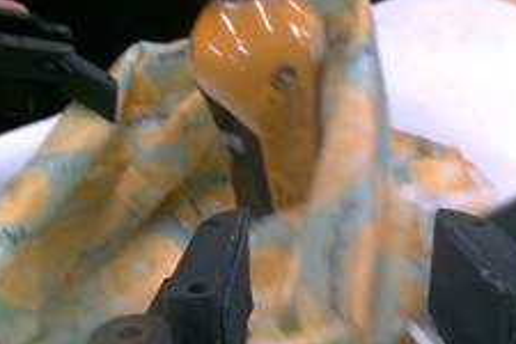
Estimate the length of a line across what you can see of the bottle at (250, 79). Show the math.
True size ≈ 5.2 cm
Opposite edges: (196, 79), (319, 79)
Size in the image = 319 - 196 = 123 px
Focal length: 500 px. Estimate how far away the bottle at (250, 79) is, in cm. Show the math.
Distance = focal length × true size / size in the image = 500 × 5.2 / 123 = 21.1 cm
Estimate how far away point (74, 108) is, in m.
0.27
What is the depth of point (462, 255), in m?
0.09
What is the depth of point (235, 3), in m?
0.20
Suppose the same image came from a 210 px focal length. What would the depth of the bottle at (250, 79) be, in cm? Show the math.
Distance = focal length × true size / size in the image = 210 × 5.2 / 123 = 8.9 cm
